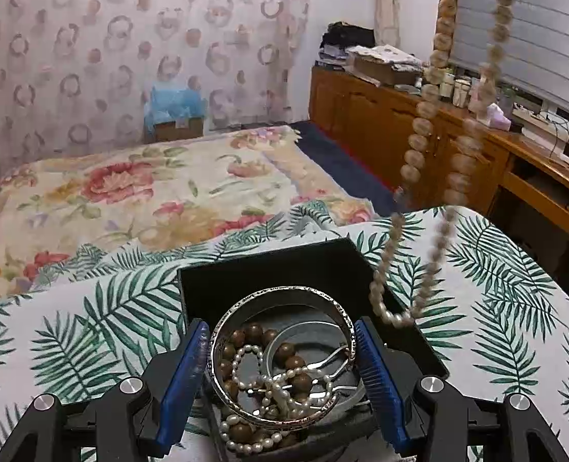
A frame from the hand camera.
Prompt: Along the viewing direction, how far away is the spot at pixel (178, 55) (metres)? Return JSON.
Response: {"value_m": 1.642}

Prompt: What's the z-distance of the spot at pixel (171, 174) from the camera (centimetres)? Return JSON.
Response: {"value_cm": 102.8}

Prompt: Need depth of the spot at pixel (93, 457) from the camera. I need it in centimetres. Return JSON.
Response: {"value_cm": 12.9}

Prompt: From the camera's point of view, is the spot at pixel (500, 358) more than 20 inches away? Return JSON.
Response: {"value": false}

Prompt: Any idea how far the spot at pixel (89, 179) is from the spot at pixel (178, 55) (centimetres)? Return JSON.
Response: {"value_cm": 111.9}

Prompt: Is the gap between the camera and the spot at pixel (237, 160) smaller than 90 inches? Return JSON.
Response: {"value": true}

